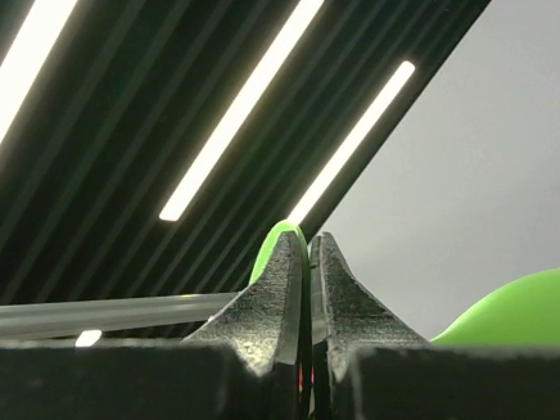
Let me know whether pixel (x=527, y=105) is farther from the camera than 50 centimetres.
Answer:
Yes
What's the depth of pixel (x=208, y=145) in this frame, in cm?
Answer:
226.4 centimetres
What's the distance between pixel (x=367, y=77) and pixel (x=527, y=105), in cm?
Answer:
189.8 centimetres
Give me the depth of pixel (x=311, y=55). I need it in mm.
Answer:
2308 millimetres
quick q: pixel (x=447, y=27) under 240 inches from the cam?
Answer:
Yes
